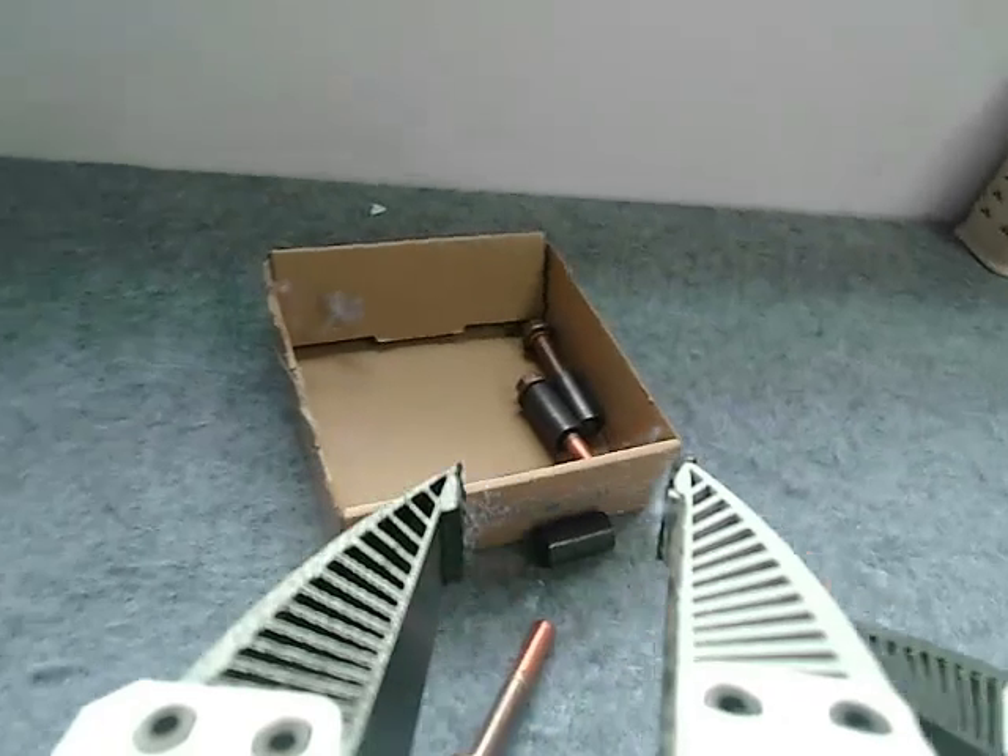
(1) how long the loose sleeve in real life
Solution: 0.037 m.
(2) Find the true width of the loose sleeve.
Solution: 0.018 m.
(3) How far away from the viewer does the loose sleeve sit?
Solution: 0.309 m.
